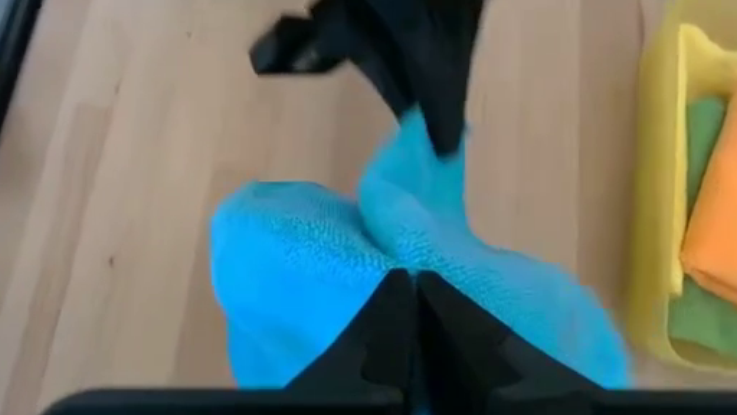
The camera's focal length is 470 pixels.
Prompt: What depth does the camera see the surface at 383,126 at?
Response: ~0.377 m

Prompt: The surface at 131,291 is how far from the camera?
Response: ~0.357 m

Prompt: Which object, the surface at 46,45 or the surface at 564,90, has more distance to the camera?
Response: the surface at 46,45

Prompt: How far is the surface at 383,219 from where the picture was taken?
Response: ~0.134 m

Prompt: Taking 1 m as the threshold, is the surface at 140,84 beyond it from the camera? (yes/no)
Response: no

